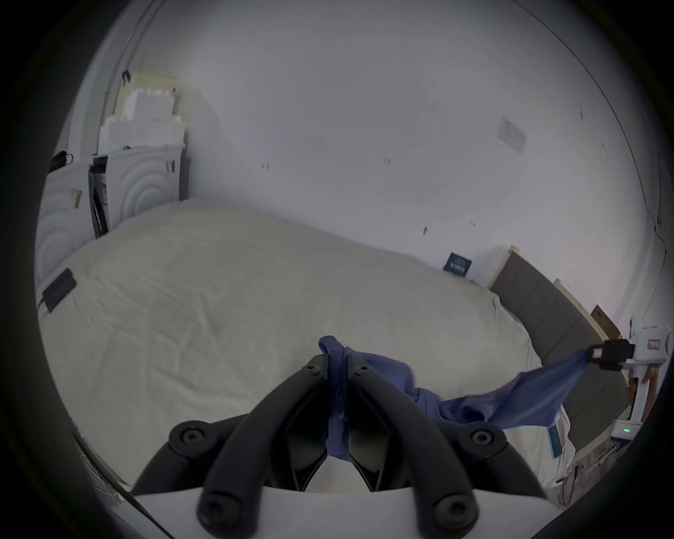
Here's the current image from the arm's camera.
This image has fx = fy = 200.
[request] Say how much deeper the spot at pixel (x=207, y=190) sits than the spot at pixel (x=227, y=269). Round it. Don't use digits.
[reply] fifty-four centimetres
[request] Report the depth difference of the spot at pixel (x=406, y=286) with respect to the spot at pixel (x=413, y=332). Round it. Don't use digits.
[reply] twenty-three centimetres
[request] If I drew a straight line from the spot at pixel (x=406, y=286) to the spot at pixel (x=413, y=332), how long would it be? Round it. Don't use digits.
[reply] twenty-seven centimetres
[request] Estimate the camera's range to the spot at pixel (x=215, y=154). Round it. Don't use digits.
[reply] ninety-seven centimetres
[request] What's the camera depth reading for the spot at pixel (x=398, y=334)? Round it. Don't use digits.
[reply] fifty-three centimetres
[request] Tell me the distance from the viewpoint to the spot at pixel (x=245, y=364). Round it. Don't use digits.
[reply] thirty-three centimetres
